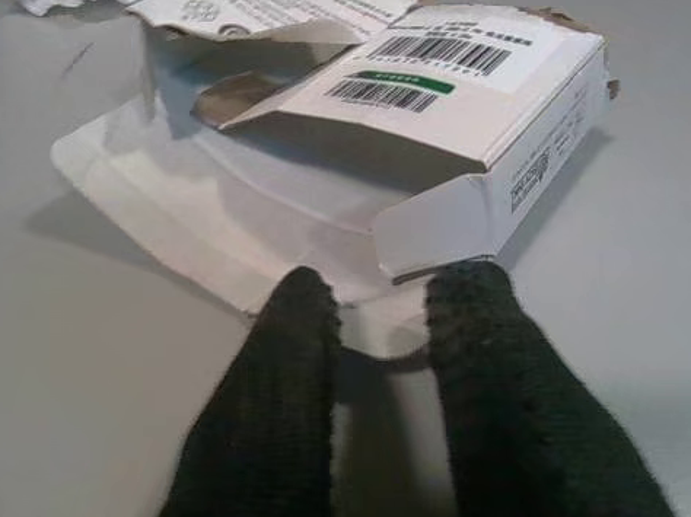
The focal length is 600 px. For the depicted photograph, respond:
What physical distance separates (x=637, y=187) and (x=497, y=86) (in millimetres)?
44

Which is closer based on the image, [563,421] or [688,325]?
[563,421]

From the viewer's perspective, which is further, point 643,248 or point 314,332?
point 643,248

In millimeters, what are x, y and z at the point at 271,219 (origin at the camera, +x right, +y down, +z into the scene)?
(-17, -9, 137)

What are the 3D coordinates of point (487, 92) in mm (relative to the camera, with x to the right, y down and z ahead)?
(28, -33, 119)

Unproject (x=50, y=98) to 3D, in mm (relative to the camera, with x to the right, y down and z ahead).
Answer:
(-89, -48, 177)

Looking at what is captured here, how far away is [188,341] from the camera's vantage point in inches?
4.43

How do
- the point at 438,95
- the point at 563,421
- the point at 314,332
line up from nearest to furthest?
the point at 563,421 → the point at 314,332 → the point at 438,95

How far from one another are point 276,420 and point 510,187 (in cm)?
6.9

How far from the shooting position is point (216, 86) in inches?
5.74

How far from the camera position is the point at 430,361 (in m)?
0.101

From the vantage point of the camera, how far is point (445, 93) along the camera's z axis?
0.395 feet

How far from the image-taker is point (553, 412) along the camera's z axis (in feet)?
0.211

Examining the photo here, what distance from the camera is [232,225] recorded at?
137mm

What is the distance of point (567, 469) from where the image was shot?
0.060 metres

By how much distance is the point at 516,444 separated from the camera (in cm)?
6.5

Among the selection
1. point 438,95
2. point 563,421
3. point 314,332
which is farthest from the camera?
point 438,95

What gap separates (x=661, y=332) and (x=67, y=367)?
0.353ft

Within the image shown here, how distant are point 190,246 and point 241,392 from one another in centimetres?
7.4

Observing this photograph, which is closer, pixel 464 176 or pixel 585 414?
pixel 585 414

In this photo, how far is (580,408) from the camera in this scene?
2.55 inches

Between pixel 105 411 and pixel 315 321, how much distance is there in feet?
0.138

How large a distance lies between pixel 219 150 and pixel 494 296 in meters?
0.084
